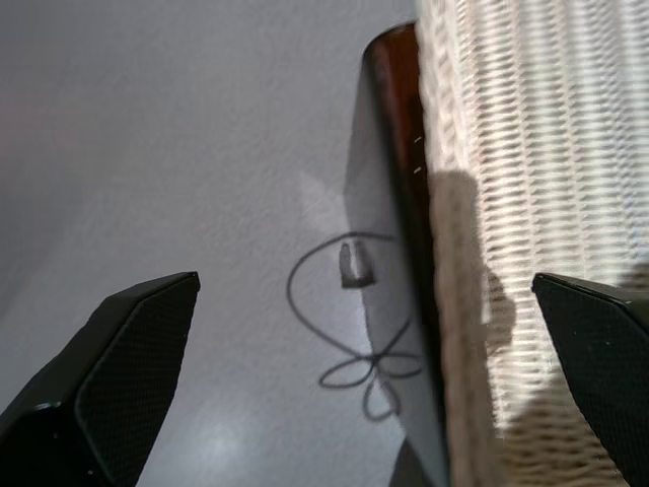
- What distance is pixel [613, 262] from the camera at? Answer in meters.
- Its depth is about 0.198 meters.
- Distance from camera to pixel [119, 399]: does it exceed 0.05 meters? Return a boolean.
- true
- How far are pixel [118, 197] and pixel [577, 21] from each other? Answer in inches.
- Looks like 26.1 inches.
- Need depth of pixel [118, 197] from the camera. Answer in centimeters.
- It's 66.8 centimeters away.
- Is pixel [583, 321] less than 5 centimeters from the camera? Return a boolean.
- false
